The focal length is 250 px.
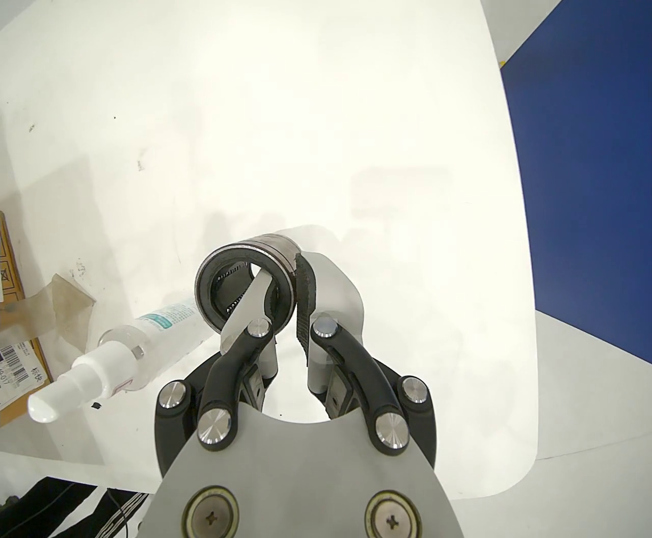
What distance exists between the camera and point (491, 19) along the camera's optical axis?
68.8cm

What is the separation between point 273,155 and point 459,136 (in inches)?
5.64

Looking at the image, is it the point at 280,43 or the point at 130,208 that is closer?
the point at 280,43

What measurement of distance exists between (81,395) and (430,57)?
0.294m

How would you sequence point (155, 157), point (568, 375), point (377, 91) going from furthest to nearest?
1. point (568, 375)
2. point (155, 157)
3. point (377, 91)

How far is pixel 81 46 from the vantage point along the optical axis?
0.703 feet

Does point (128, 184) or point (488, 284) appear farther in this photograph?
point (128, 184)

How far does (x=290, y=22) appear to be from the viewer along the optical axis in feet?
0.598

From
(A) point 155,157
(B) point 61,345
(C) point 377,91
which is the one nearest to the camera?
(C) point 377,91

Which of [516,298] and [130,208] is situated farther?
[130,208]

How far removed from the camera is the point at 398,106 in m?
0.178

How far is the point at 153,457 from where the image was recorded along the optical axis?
261 mm

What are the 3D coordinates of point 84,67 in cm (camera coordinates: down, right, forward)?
(-19.2, -22.6, 21.6)

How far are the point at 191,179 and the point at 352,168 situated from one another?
13.9 centimetres

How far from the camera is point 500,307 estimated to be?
0.183 meters

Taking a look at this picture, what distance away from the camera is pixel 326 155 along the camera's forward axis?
191 millimetres

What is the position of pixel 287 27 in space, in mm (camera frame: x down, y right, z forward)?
(-187, -22, 183)

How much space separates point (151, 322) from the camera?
0.486 ft

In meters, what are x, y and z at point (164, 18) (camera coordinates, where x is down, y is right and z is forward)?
(-0.218, -0.133, 0.198)

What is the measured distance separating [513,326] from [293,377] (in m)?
0.188

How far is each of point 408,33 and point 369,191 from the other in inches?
4.79

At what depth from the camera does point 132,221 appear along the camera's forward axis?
0.745 ft

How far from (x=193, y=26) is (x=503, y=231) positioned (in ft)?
1.001
